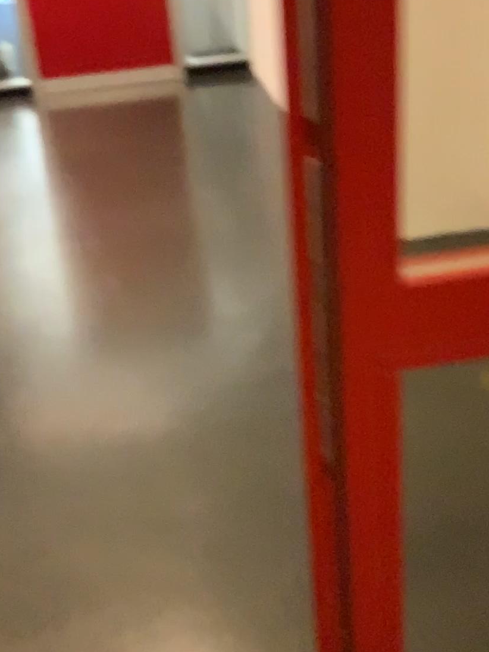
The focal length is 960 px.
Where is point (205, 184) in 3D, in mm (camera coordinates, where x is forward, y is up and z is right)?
(4689, 685, -190)

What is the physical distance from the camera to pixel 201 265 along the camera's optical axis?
3.75m

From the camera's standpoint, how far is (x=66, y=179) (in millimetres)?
4801

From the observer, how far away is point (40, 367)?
10.2ft

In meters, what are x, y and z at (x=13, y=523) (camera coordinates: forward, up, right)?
(2.39, -0.50, -0.58)

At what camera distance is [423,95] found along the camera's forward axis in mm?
3529

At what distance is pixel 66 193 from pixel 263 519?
269 centimetres

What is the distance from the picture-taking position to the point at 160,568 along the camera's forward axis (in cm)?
220

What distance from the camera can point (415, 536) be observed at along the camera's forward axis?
2240mm

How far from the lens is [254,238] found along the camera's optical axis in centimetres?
395

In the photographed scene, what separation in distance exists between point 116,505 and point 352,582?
143cm

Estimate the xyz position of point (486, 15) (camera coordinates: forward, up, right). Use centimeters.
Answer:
(348, 111, 86)

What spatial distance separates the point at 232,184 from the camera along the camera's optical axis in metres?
4.67

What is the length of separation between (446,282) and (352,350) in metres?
0.11

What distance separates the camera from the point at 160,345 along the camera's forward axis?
3176 millimetres

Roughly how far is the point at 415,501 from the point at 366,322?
1.56 metres
